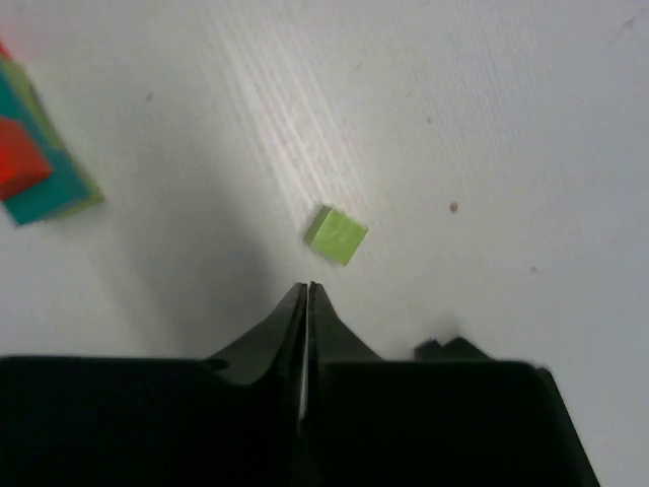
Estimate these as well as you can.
<question>Were both items moved onto the same ray from the camera without changing their distances, which would be the occluded one, the red block located at (25, 166) or the lime green block located at (335, 235)?
1. the red block 2. the lime green block</question>
<answer>2.</answer>
<question>Reading the objects left to right like words in a sentence, does the red block located at (25, 166) come after or before the lime green block located at (335, 235)?
1. before 2. after</question>
<answer>1.</answer>
<question>Which direction in the picture, right or left, would the red block located at (25, 166) travel if it were pushed directly away from the gripper?
1. right 2. left</question>
<answer>2.</answer>
<question>Suppose a depth sensor's output is colored so far things are bright and near things are dark. Which of the lime green block located at (335, 235) or the red block located at (25, 166) shows up brighter?
1. the red block 2. the lime green block</question>
<answer>2.</answer>
